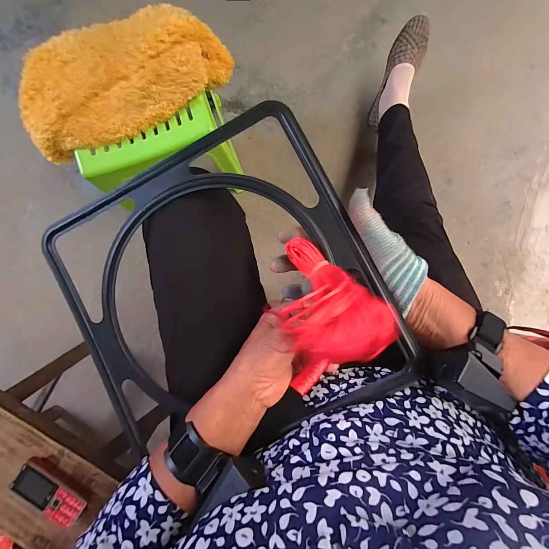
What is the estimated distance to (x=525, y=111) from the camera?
2.532 feet

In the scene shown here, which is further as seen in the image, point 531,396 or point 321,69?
point 321,69

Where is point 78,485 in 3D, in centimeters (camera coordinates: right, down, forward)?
(-35.0, 37.6, 49.1)

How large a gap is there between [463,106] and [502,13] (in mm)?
317

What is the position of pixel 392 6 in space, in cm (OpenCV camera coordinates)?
(35.3, -79.9, 78.9)

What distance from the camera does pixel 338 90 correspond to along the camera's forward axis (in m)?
0.79

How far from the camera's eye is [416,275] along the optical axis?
25.9cm

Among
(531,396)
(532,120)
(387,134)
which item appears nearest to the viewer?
(531,396)

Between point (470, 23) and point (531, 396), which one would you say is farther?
point (470, 23)

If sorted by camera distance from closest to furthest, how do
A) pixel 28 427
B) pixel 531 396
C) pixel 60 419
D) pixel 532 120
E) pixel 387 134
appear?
pixel 531 396 < pixel 28 427 < pixel 387 134 < pixel 532 120 < pixel 60 419

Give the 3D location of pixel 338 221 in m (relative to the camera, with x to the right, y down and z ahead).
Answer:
(0.067, -0.056, 0.282)

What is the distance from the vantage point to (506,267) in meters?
0.76

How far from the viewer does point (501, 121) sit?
774 mm

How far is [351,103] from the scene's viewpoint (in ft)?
2.59

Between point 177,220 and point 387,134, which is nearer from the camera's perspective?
point 177,220

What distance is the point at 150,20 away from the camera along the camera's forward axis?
47.6 centimetres

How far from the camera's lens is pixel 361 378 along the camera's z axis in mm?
298

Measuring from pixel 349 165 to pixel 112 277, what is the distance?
716mm

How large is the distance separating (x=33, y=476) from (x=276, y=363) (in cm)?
55.3

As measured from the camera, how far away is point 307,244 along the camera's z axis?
26.4 cm

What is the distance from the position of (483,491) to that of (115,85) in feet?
2.36

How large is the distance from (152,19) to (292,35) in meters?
0.48

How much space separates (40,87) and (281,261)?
57.5cm
